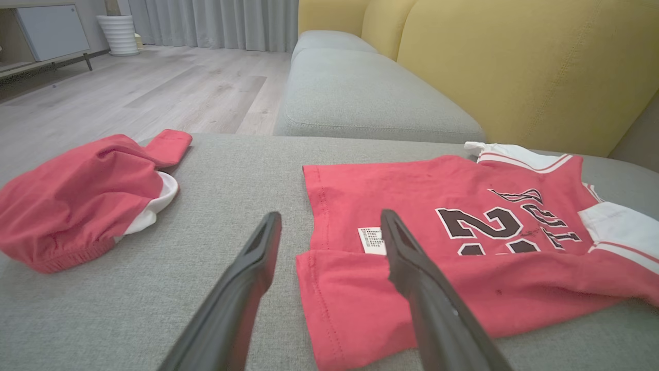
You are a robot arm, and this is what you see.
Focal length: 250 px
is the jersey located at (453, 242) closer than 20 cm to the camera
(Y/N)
N
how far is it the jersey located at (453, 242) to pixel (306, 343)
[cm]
~16.4 cm
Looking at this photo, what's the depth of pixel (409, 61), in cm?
It's roughly 128.1 cm from the lens.
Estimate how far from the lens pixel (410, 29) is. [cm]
Depth: 129.5 cm.
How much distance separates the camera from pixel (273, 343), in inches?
Roughly 6.7 in from the viewpoint.
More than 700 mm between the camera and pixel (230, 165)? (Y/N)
N
